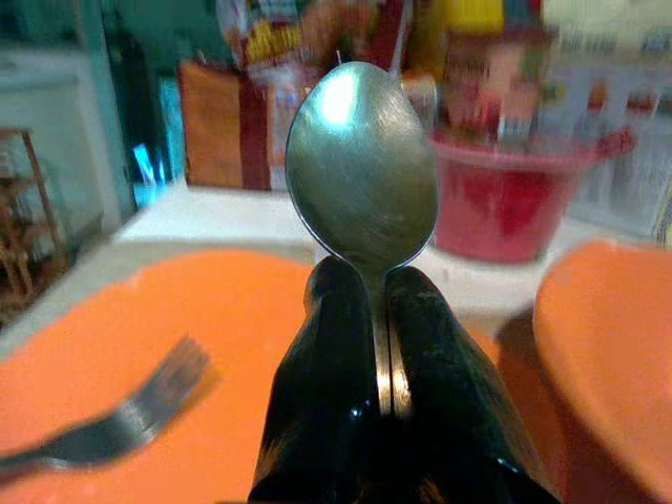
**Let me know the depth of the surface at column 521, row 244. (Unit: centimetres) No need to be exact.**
32 cm

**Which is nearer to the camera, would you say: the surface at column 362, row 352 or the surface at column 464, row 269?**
the surface at column 362, row 352

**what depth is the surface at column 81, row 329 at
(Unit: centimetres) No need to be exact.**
22 cm

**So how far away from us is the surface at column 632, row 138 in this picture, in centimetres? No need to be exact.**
34 cm

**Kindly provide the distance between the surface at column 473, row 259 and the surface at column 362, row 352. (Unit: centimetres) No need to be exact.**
29 cm

